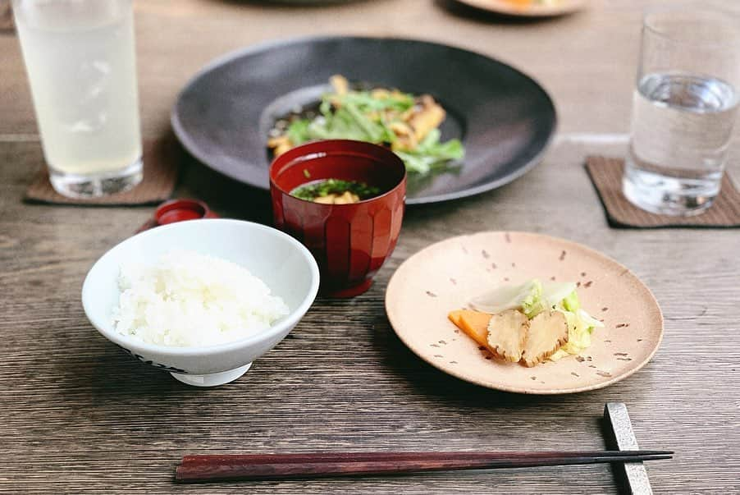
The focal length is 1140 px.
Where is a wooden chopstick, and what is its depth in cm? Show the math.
Pixel: (384, 463)
Endpoints: (179, 467), (671, 455)
Size in the image = sqrt((671 - 179)^2 + (467 - 455)^2) = 492 px
Actual size ≈ 23.5 cm
Distance = focal length * actual size / size in the image = 1140 * 23.5 / 492 = 54.5 cm
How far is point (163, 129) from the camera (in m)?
0.864
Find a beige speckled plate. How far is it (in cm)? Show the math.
Pixel: (521, 264)
Endpoints: (385, 291), (661, 328)
Size in the image = sqrt((661 - 385)^2 + (328 - 291)^2) = 278 px
Actual size ≈ 15.3 cm
Distance = focal length * actual size / size in the image = 1140 * 15.3 / 278 = 62.7 cm
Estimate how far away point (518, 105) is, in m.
0.840
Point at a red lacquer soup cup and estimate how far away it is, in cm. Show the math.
Pixel: (342, 225)
Endpoints: (321, 141), (363, 291)
Size in the image = sqrt((363 - 321)^2 + (291 - 141)^2) = 156 px
Actual size ≈ 8.7 cm
Distance = focal length * actual size / size in the image = 1140 * 8.7 / 156 = 63.6 cm
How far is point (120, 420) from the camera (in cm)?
57.4
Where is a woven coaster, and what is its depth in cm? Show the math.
Pixel: (137, 195)
Endpoints: (25, 200), (176, 169)
Size in the image = sqrt((176 - 25)^2 + (200 - 169)^2) = 154 px
Actual size ≈ 10.5 cm
Distance = focal length * actual size / size in the image = 1140 * 10.5 / 154 = 77.7 cm
